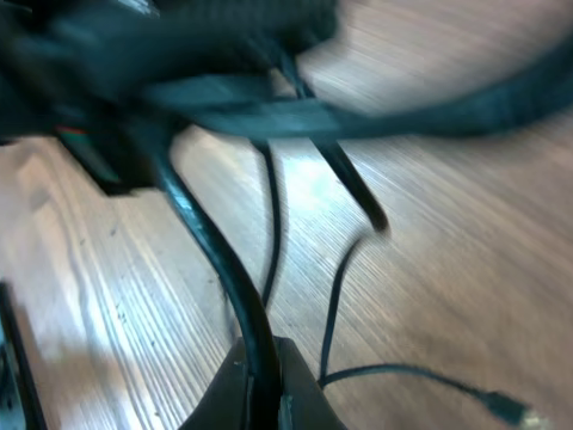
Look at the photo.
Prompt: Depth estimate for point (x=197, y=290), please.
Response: 41.7 cm

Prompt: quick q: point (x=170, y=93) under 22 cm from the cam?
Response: yes

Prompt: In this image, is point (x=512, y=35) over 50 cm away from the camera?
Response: no

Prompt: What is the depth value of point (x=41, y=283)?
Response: 51.5 cm

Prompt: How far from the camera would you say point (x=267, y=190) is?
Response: 43.4 cm

